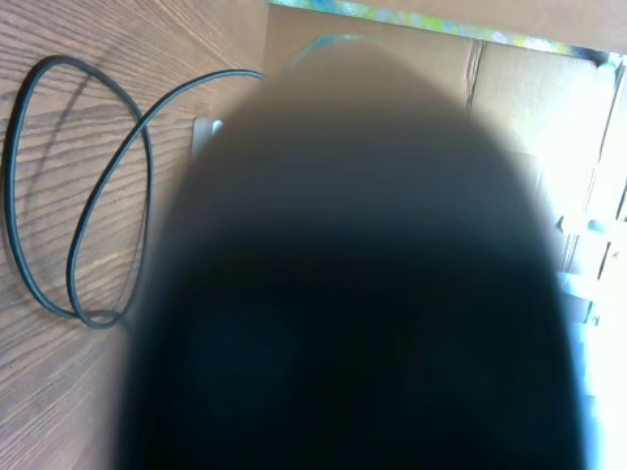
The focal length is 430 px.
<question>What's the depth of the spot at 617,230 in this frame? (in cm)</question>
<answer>approximately 90.0cm</answer>
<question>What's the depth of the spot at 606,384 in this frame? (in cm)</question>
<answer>approximately 99.4cm</answer>
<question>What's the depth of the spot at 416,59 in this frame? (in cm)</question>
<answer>approximately 86.2cm</answer>
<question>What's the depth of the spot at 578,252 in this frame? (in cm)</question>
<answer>approximately 92.3cm</answer>
